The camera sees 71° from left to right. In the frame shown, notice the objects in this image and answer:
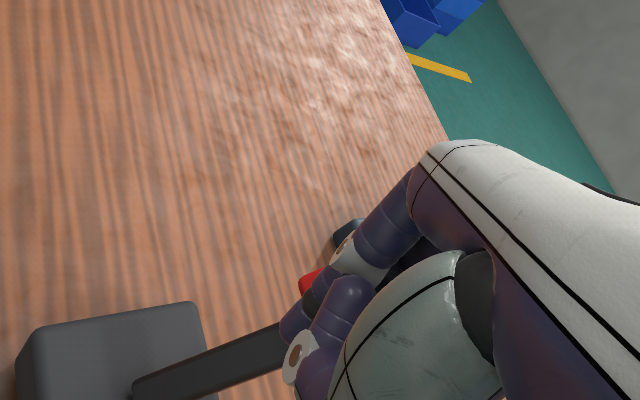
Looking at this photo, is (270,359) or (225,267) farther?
(225,267)

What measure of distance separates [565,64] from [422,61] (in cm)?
266.5

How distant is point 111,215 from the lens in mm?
409

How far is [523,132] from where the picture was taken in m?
3.66

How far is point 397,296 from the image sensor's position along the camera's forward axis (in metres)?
0.09

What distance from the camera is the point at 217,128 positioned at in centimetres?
54.0

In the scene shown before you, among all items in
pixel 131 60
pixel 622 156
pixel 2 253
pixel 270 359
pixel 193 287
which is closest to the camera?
pixel 270 359

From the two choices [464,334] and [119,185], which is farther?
[119,185]

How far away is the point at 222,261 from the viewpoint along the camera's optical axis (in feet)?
1.50

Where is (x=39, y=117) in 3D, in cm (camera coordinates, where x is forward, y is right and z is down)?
(41.2, -25.9, -7.6)

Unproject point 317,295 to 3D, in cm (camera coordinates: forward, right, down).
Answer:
(15.4, -0.1, 3.3)

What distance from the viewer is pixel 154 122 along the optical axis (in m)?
0.49

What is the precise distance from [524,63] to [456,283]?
535.6cm

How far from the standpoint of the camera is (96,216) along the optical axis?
0.40 m

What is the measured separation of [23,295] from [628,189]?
5229 millimetres

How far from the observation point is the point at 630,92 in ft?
14.38

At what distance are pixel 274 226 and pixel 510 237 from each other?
1.486ft

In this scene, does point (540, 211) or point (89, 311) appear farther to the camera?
point (89, 311)

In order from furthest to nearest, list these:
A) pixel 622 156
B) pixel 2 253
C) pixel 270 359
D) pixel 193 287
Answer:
pixel 622 156 > pixel 193 287 > pixel 2 253 > pixel 270 359

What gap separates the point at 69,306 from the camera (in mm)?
353

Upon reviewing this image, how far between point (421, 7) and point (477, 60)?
1003mm

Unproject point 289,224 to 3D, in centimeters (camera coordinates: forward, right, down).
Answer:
(53.6, -3.7, 3.0)

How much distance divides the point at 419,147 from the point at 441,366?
77.3cm
